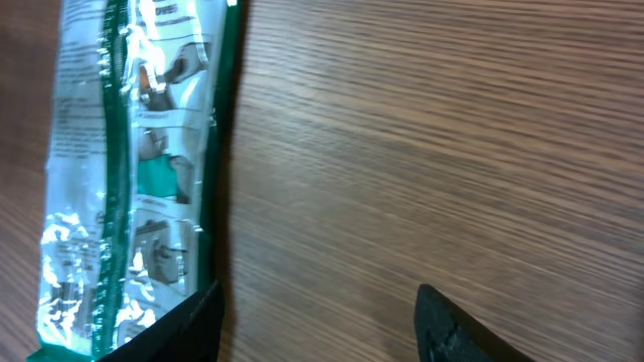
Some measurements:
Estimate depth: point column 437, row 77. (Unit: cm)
approx. 13.7 cm

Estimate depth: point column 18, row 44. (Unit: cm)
approx. 24.5 cm

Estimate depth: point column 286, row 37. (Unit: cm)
approx. 16.3 cm

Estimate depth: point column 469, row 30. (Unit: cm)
approx. 13.3 cm

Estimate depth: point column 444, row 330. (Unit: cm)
approx. 7.3 cm

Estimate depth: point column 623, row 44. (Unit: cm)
approx. 11.5 cm

